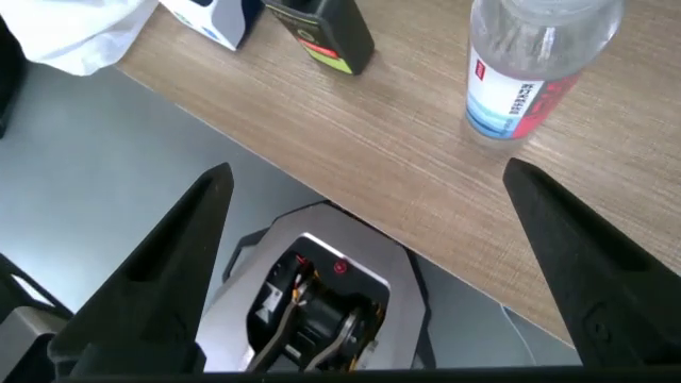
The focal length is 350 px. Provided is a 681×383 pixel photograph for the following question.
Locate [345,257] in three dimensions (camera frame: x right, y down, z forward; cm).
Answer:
(1.6, 16.8, 86.4)

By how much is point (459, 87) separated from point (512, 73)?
0.166 m

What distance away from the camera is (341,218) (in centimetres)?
86.8

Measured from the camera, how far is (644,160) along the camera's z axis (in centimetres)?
25.6

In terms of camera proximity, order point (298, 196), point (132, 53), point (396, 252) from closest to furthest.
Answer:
point (132, 53) < point (396, 252) < point (298, 196)

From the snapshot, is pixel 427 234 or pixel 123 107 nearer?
pixel 427 234

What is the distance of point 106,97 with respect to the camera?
4.870 ft

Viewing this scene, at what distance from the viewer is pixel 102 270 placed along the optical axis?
137.6cm

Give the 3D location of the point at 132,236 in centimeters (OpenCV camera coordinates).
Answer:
(-80.5, 18.2, 135.2)

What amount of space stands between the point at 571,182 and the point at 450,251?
10.8 cm

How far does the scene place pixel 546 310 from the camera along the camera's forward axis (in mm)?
267

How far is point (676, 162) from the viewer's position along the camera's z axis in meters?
0.250

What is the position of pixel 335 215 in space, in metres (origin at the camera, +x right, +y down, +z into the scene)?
(-0.008, 0.063, 0.873)

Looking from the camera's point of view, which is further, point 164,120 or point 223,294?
point 164,120

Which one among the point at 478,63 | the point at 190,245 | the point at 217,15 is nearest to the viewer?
the point at 190,245

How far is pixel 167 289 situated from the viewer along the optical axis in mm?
76

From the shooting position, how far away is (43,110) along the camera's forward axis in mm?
1609

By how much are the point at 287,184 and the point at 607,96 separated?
977mm

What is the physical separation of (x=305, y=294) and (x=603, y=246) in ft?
2.966

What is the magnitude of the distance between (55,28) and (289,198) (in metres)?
0.794

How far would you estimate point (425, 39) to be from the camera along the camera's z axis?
319mm

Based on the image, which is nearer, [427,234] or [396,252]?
[427,234]

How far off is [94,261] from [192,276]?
5.373ft
